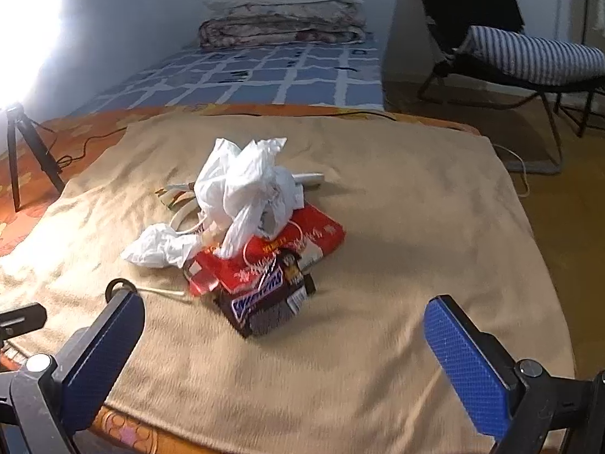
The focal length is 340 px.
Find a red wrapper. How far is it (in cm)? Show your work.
Location: (311, 234)
Endpoints: (189, 289), (338, 223)
Size in the image = √((338 - 189)² + (289 - 223)²) = 163 px
Physical size ≈ 16.2 cm
Depth = focal length · physical size / size in the image = 340 · 16.2 / 163 = 33.8 cm
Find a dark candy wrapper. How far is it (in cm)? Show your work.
Location: (283, 287)
Endpoints: (228, 320), (302, 273)
Size in the image = √((302 - 228)² + (320 - 273)²) = 88 px
Physical size ≈ 7.3 cm
Depth = focal length · physical size / size in the image = 340 · 7.3 / 88 = 28.2 cm
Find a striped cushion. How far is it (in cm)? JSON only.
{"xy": [537, 61], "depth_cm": 71.3}
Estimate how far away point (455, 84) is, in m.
1.663
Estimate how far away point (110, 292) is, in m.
0.303
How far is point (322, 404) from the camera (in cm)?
21.3
